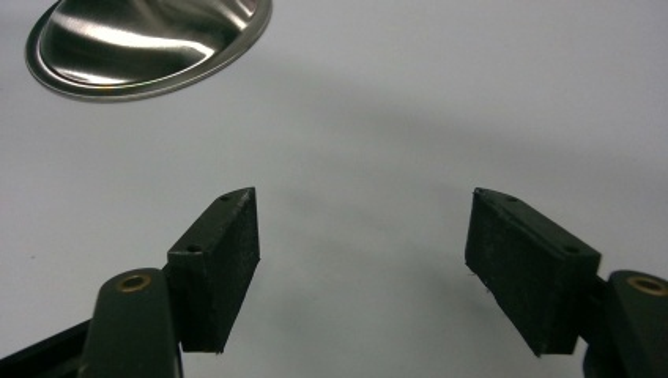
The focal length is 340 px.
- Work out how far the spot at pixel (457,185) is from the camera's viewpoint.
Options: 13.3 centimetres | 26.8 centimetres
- 13.3 centimetres
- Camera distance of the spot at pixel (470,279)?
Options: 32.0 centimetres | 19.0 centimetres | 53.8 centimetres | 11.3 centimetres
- 11.3 centimetres
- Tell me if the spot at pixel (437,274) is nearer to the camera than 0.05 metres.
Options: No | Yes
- No
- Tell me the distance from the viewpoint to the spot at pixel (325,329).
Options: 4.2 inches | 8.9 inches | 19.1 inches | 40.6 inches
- 4.2 inches
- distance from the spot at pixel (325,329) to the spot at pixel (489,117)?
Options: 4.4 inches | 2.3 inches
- 4.4 inches
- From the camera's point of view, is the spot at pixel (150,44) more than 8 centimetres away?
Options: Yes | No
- Yes
